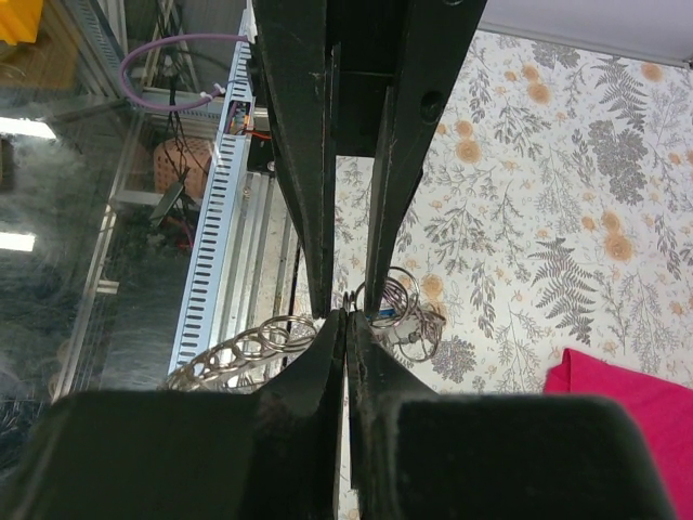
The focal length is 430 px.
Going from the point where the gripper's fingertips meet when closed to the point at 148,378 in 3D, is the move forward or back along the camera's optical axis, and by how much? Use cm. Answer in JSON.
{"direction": "forward", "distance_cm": 33.5}

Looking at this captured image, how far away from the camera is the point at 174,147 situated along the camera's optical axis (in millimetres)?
576

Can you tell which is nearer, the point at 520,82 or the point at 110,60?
the point at 110,60

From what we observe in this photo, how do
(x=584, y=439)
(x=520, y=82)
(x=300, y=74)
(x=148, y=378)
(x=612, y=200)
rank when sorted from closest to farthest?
(x=584, y=439), (x=300, y=74), (x=148, y=378), (x=612, y=200), (x=520, y=82)

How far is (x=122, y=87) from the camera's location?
0.58m

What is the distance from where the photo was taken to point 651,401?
54.5cm

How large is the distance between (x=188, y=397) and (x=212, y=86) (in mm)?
673

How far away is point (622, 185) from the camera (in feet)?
2.17

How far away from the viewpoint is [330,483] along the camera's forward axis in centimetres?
6.1

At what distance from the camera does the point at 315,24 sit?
0.12 meters

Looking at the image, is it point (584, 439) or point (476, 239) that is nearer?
point (584, 439)

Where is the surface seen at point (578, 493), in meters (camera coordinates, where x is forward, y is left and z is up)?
(0.030, -0.016, -0.016)

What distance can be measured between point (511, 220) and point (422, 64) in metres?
0.53

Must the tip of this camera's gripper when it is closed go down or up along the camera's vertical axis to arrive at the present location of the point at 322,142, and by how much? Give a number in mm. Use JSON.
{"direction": "up", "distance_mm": 58}

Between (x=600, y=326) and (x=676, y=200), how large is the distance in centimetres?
26.9

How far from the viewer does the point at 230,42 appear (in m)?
0.65

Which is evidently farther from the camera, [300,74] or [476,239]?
[476,239]

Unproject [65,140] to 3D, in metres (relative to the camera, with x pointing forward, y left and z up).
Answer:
(0.555, 0.377, 0.165)

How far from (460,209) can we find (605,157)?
0.28m

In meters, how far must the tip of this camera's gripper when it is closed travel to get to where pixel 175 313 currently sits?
0.42

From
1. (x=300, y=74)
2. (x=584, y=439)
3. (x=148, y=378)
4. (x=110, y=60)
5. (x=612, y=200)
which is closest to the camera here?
(x=584, y=439)

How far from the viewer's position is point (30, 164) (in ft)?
1.77

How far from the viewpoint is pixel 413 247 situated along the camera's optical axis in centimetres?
58.0

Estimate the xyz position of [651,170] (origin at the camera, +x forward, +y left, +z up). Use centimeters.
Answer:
(68.0, -48.9, 15.3)

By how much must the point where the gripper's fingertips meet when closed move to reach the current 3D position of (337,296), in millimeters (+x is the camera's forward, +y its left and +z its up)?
(396, 16, -22)

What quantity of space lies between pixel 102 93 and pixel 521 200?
0.62 metres

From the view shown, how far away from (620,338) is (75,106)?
816 mm
